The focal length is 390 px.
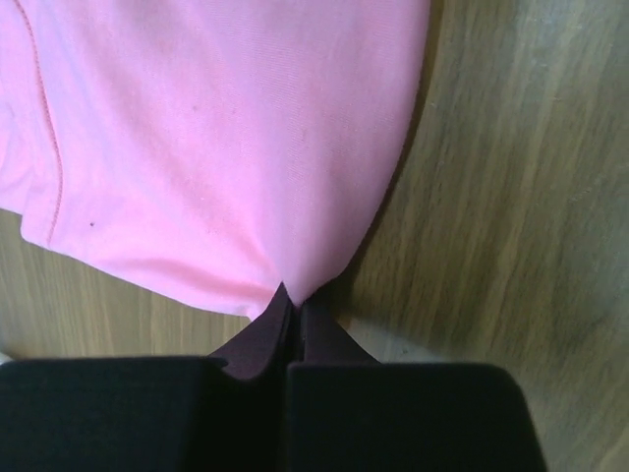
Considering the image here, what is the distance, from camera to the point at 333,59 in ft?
0.37

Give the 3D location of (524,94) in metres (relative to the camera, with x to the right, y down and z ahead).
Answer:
(0.053, -0.037, 0.097)

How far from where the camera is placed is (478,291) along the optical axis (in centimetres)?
11.8

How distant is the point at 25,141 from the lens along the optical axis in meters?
0.23

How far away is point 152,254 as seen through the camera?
0.18m

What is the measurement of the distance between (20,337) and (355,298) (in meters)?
0.36

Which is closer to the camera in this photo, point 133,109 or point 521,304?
point 521,304

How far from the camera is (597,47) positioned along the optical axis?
8.8 centimetres

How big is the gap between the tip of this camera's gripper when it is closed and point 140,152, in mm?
93

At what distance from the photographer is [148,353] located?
0.777 feet

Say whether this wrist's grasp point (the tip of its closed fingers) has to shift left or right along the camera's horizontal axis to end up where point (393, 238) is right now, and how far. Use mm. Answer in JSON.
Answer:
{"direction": "right", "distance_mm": 31}

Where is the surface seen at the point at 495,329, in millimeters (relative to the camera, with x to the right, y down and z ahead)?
(56, 28, 119)

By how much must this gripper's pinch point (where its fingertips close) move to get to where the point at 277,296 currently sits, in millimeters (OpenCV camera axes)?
(-7, 1, -26)

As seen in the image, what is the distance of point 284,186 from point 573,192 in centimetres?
8.4

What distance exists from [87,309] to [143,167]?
147 millimetres

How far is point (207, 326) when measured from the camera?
0.20 meters

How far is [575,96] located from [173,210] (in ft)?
0.48

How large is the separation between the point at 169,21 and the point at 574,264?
0.16 m

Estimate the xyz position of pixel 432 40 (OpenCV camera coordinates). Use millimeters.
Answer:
(32, -55, 105)

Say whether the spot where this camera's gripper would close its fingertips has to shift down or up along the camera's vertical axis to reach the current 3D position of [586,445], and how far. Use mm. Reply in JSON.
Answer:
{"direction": "down", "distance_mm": 46}

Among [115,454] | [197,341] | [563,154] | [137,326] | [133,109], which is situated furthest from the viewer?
[137,326]

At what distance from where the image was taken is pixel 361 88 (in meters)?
0.11

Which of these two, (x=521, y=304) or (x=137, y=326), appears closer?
(x=521, y=304)

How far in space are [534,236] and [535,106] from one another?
3.4 centimetres

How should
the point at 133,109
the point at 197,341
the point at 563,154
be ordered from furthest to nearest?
the point at 197,341, the point at 133,109, the point at 563,154

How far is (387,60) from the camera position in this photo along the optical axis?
0.352 ft

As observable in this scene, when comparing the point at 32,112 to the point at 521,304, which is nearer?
the point at 521,304
